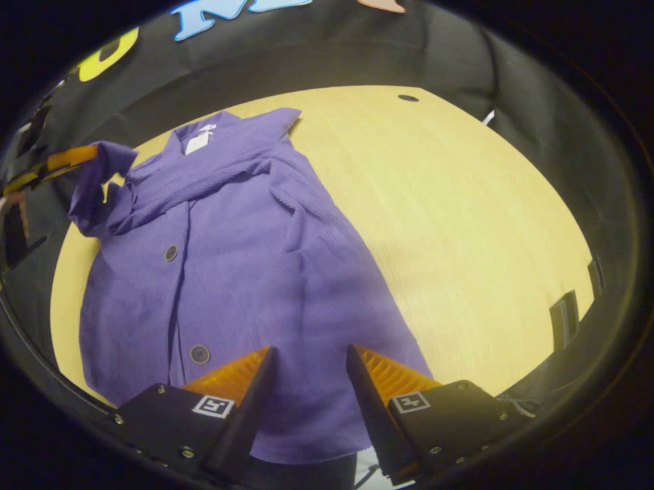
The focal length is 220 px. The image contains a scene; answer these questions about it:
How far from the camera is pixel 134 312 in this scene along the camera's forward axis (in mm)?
160

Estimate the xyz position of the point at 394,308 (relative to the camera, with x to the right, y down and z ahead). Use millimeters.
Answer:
(55, 58, 163)

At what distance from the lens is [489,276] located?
0.17 m

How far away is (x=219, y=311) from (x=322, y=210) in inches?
5.68

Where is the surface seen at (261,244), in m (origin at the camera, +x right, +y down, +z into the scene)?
(-0.063, -0.001, 0.202)

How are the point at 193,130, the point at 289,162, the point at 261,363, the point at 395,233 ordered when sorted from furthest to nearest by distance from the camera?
1. the point at 193,130
2. the point at 289,162
3. the point at 395,233
4. the point at 261,363

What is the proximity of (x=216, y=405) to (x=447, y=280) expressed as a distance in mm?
199

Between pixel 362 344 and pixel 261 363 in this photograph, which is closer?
pixel 261 363

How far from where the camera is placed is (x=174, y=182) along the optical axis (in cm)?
25.7

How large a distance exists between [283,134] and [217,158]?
4.21 inches

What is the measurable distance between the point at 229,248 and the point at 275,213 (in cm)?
6.2

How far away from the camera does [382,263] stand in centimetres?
18.9

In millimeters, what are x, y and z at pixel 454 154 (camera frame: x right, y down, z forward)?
(203, -161, 272)

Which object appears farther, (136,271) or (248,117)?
(248,117)

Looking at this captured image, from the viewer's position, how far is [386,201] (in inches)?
8.92

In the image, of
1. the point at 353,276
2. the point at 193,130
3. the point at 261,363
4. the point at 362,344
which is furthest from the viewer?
the point at 193,130

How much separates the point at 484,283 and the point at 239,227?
0.26 m

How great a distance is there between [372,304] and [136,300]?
0.25 metres

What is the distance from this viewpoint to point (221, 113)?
1.153ft

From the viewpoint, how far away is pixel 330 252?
0.19 meters

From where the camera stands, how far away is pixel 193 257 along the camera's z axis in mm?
198

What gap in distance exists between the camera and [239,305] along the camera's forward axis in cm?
17.2

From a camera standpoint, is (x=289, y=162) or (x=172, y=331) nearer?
(x=172, y=331)
